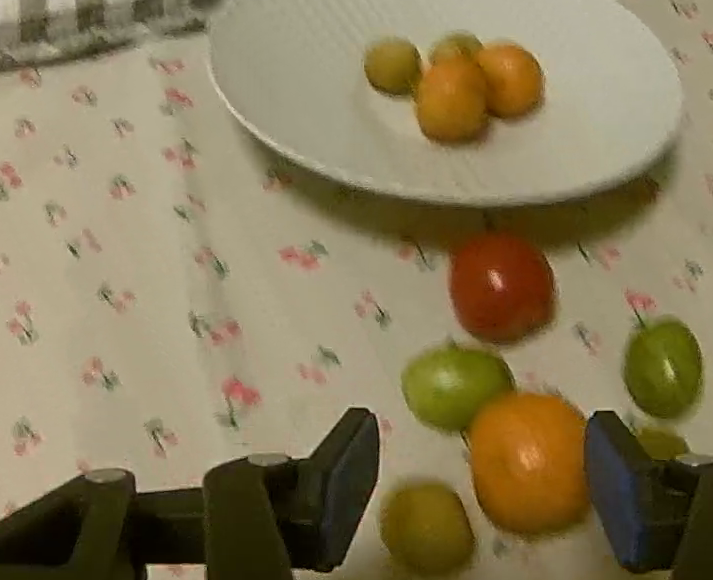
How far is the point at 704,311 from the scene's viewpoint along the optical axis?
269 mm

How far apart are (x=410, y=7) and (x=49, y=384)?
256mm

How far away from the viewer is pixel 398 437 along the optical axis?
235 mm

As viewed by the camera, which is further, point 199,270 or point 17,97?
point 17,97

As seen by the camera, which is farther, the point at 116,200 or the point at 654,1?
the point at 654,1

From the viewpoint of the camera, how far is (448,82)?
0.302 meters

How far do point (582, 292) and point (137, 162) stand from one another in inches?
7.55

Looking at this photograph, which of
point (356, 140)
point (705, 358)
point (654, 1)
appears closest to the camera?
point (705, 358)

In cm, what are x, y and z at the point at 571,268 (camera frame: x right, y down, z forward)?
(8.4, -0.8, 28.3)

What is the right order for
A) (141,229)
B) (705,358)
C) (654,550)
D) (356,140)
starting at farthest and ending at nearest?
(356,140)
(141,229)
(705,358)
(654,550)

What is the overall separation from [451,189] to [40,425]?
173 mm

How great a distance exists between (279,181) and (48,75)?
144mm

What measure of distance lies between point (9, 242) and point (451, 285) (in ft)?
0.579

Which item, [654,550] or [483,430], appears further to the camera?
[483,430]

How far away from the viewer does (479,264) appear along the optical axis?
0.250 meters

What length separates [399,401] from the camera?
244mm

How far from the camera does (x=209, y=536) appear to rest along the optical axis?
8.5 cm

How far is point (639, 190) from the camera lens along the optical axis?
1.025ft

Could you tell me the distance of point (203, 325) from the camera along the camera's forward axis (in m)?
0.257

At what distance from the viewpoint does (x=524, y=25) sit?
1.180 ft

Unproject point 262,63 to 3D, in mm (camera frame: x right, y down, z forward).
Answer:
(-43, -97, 314)

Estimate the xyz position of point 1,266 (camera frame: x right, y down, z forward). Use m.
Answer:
(-0.141, -0.008, 0.271)

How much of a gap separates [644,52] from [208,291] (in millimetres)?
230
